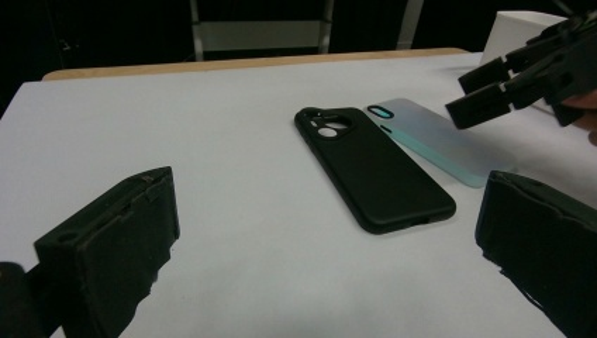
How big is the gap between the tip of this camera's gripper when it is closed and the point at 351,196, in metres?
0.110

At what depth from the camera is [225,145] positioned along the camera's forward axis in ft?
0.891

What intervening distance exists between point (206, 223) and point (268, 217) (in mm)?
41

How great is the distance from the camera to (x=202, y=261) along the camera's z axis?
0.175 metres

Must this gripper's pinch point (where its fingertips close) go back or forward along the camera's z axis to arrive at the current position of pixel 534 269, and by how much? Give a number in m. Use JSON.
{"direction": "back", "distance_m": 0.039}

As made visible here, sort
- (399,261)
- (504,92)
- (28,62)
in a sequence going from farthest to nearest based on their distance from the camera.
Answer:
(28,62), (504,92), (399,261)

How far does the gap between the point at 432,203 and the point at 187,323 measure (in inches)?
6.79

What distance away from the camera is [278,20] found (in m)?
1.725

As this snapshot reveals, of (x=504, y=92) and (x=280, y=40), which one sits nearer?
(x=504, y=92)

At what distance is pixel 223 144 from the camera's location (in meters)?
0.273

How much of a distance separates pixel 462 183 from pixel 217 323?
21.7 centimetres

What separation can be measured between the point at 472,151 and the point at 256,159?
0.689 ft

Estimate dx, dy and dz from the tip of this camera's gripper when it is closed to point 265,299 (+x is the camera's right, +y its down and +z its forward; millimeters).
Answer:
(-27, 62, 47)

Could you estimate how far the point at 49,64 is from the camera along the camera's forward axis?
1129 mm

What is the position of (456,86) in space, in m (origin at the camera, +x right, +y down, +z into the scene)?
(0.233, -0.120, 0.443)

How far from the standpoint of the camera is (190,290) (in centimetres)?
16.0

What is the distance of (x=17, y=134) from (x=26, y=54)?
115.5 cm

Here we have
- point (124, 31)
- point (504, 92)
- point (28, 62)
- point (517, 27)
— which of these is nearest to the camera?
point (504, 92)

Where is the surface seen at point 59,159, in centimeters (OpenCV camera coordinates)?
(-18.6, -0.7, 23.7)

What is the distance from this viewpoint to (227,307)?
0.507 feet

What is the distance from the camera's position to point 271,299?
16.0cm

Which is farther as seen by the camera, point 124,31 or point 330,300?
point 124,31

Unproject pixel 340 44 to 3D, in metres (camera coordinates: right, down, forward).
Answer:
(0.341, -0.994, 2.428)

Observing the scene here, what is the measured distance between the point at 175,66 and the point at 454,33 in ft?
4.404

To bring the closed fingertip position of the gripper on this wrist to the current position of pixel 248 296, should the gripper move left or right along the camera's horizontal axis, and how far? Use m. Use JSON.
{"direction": "left", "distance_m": 0.036}

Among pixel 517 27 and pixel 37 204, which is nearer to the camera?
pixel 37 204

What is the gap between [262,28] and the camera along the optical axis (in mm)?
1697
